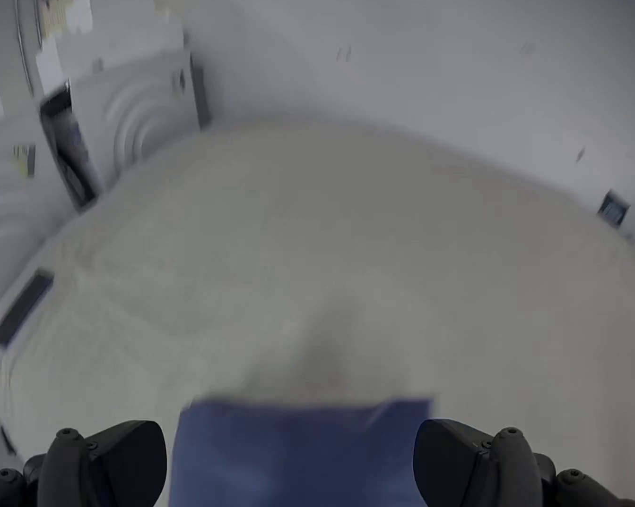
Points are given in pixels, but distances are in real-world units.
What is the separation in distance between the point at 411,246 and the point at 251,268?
25.2cm

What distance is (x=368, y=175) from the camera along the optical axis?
1.985ft

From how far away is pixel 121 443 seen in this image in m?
0.050

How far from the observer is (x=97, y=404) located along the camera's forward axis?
202 mm

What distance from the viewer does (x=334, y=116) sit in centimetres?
101.5

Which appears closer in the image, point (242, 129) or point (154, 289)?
point (154, 289)

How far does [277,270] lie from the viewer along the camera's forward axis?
0.368 m

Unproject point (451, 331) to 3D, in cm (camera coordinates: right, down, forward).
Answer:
(17.3, 9.3, 30.7)

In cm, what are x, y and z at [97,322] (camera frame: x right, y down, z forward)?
(-31.4, 8.7, 28.6)

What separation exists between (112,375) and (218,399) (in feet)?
0.479

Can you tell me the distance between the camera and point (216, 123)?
3.839 feet

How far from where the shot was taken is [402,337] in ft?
0.978

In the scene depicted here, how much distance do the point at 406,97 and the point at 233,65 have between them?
727 millimetres

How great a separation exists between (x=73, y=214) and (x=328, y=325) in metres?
0.808

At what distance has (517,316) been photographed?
0.327 metres

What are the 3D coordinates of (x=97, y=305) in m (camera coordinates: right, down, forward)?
(-0.332, 0.066, 0.307)

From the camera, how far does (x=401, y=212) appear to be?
494 millimetres

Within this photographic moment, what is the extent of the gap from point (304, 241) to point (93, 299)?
35.0cm

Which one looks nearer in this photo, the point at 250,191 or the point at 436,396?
the point at 436,396

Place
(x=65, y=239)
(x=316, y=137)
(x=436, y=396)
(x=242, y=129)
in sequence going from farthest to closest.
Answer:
(x=242, y=129) → (x=316, y=137) → (x=65, y=239) → (x=436, y=396)

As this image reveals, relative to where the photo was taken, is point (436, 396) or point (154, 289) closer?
point (436, 396)

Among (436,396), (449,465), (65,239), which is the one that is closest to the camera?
(449,465)

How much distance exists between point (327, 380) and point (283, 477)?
108mm
